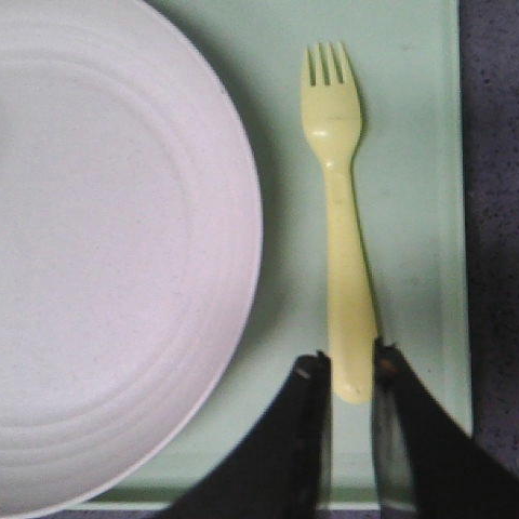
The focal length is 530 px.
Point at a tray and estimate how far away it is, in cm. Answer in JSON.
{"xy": [401, 42], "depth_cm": 24.1}
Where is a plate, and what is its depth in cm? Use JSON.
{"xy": [130, 199], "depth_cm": 24.0}
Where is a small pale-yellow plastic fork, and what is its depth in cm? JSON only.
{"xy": [332, 116], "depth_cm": 23.5}
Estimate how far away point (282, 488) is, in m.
0.07
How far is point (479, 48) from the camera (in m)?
0.24
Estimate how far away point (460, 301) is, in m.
0.23
